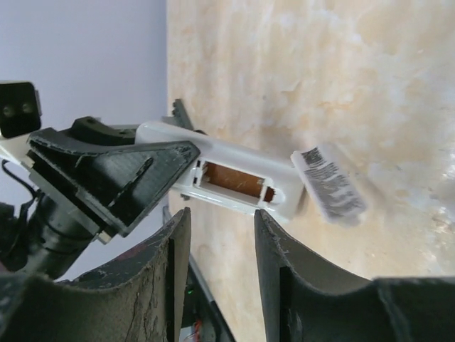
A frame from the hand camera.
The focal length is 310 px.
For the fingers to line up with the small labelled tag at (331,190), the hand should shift 5.8 centimeters to the right.
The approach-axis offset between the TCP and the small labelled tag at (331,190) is 1.9 centimeters.
